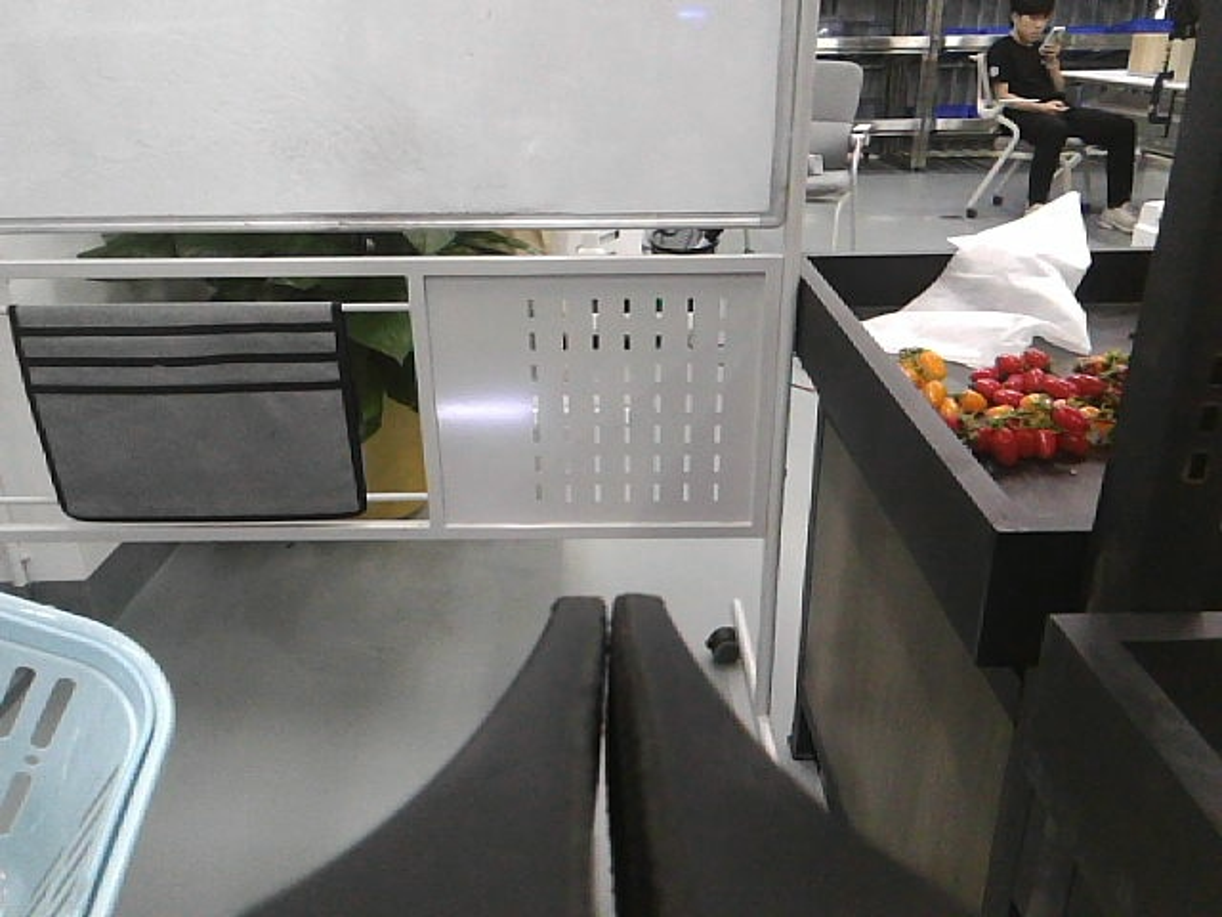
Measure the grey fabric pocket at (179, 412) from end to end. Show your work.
Actual span ≈ 41.0 cm
Edges: (35, 412), (356, 412)
Span in pixels = 356 − 35 = 321 px
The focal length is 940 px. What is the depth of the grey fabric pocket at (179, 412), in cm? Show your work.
Depth = focal length × actual span / span in pixels = 940 × 41.0 / 321 = 120.1 cm
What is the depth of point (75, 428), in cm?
123.0
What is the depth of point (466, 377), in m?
1.222
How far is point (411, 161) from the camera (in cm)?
111.0
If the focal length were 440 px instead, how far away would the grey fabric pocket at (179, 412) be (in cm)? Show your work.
Depth = focal length × actual span / span in pixels = 440 × 41.0 / 321 = 56.2 cm
